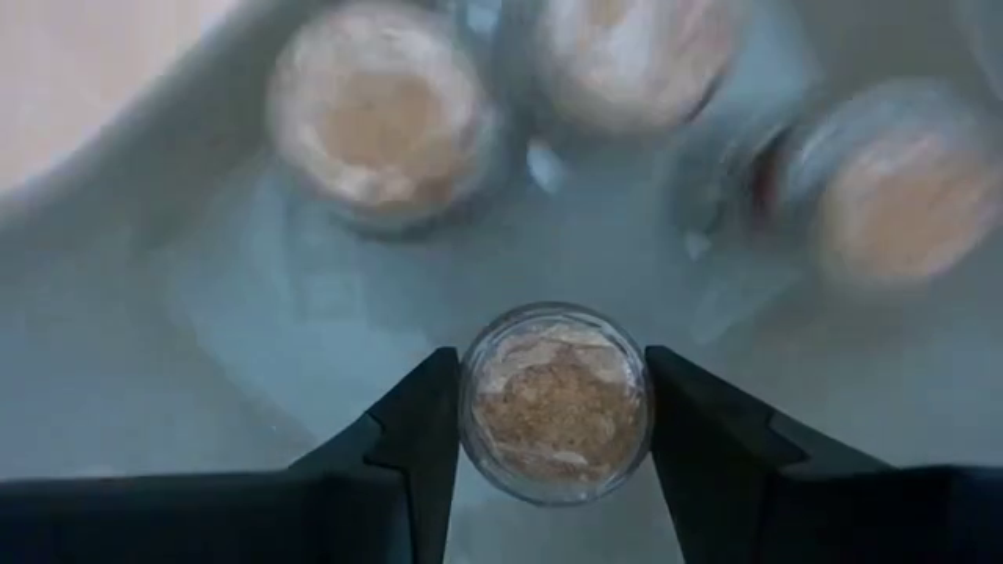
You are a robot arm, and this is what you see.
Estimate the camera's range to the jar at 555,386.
9.2 centimeters

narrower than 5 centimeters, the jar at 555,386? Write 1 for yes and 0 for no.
1

